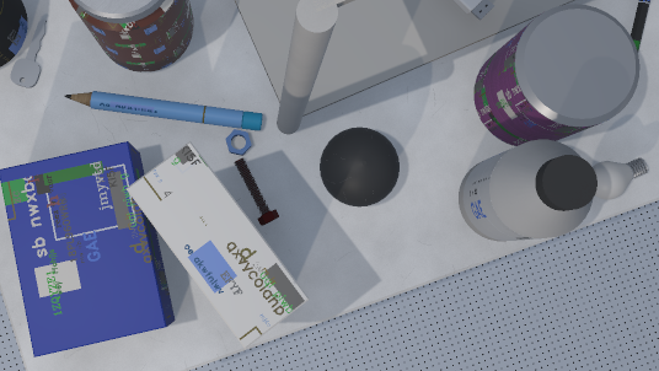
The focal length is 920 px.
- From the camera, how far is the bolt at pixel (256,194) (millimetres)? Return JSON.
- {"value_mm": 624}
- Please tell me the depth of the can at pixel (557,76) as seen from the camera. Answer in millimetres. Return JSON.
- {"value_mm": 543}
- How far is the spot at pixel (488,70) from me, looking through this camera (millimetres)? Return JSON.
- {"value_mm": 612}
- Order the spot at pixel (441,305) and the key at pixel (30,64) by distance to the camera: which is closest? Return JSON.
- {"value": "key at pixel (30,64)"}
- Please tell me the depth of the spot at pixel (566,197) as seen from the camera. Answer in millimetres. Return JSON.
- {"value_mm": 506}
